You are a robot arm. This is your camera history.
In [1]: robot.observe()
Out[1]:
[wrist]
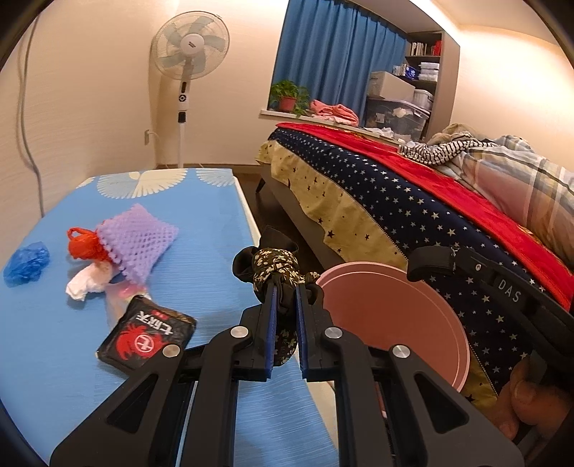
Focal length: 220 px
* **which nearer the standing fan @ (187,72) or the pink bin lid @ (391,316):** pink bin lid
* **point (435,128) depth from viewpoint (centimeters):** 187.5
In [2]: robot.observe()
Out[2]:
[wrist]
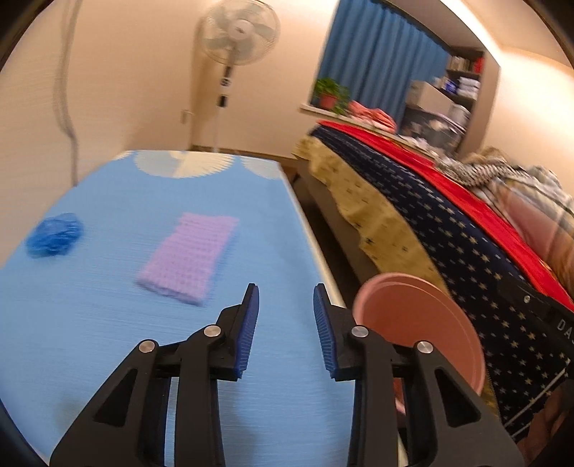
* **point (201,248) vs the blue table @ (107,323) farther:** point (201,248)
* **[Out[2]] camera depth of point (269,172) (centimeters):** 50.9
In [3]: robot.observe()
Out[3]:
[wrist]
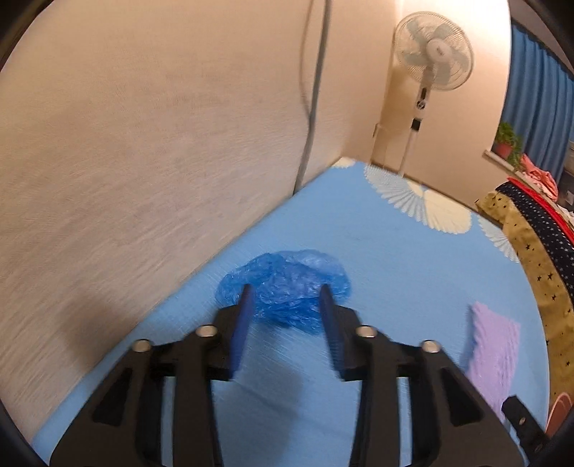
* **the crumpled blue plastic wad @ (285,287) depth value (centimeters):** 15.8
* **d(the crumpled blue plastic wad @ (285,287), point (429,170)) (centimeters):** 144.9
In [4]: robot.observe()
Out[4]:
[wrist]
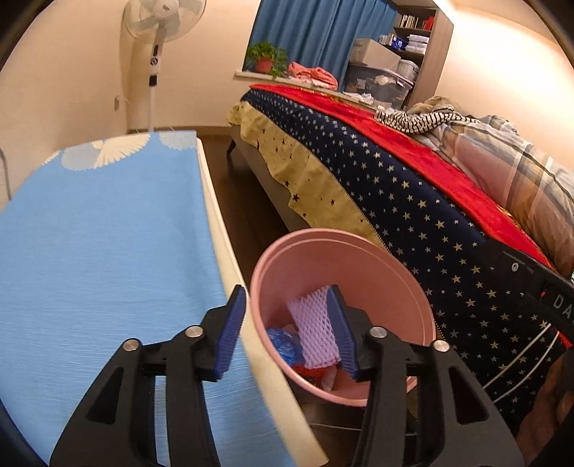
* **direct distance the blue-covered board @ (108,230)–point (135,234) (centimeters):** 4.7
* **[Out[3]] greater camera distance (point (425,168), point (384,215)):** point (425,168)
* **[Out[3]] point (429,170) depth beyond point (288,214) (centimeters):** 91.4
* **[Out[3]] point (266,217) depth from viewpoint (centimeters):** 24.9
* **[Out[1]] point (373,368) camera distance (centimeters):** 6.4
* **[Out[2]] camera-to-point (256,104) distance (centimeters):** 130.6
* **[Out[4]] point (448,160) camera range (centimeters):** 53.2
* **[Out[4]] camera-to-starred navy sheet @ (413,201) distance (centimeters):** 28.2
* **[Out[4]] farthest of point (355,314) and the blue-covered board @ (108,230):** blue-covered board @ (108,230)
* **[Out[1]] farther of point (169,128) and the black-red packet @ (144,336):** point (169,128)
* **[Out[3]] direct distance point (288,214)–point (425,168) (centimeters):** 134.1
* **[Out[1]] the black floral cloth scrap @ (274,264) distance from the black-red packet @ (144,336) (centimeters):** 13.6
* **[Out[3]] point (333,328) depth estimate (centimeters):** 8.2
